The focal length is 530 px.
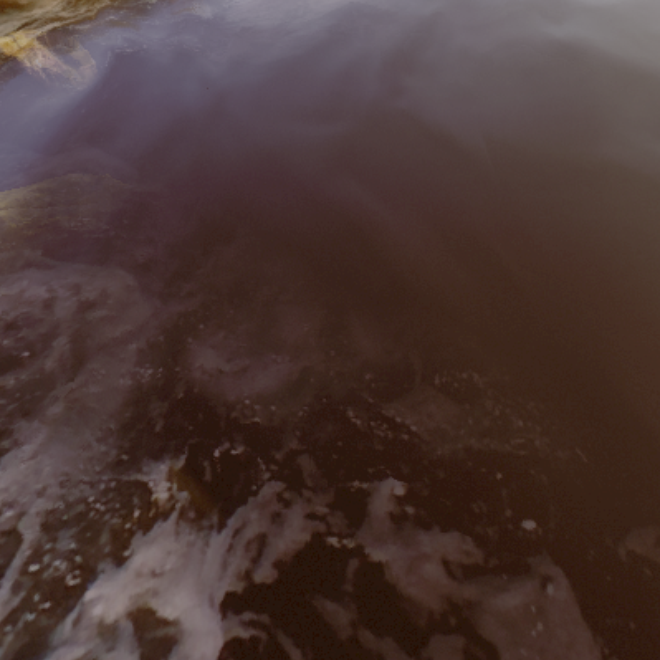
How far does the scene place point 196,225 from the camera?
3.98 metres

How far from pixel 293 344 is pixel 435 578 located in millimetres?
1466

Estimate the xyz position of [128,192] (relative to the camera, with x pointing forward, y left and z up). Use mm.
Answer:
(4459, 1684, 1115)

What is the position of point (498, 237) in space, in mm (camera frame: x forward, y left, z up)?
(3467, -1060, 565)

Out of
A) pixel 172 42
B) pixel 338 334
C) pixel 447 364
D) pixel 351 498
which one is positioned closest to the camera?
pixel 351 498

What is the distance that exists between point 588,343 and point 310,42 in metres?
5.14

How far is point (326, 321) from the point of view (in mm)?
3101

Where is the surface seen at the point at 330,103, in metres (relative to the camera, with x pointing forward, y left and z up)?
(5.17, 0.01, 2.08)

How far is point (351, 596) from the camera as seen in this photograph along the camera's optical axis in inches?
78.4

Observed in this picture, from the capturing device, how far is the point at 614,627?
1828 mm

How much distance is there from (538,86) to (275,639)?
4.82m

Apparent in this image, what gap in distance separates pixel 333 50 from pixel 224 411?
486 centimetres

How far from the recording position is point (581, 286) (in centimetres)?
307

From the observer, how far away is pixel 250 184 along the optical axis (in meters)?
4.31

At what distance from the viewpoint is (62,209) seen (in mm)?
3763

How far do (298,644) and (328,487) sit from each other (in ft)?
2.17

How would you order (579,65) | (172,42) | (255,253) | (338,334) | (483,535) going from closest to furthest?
(483,535) < (338,334) < (255,253) < (579,65) < (172,42)

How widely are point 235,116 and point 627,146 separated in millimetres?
3344

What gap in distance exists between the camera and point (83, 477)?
223 cm

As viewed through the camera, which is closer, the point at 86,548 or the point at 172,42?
the point at 86,548

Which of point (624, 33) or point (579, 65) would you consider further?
point (624, 33)

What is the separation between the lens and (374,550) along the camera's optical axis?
6.93ft
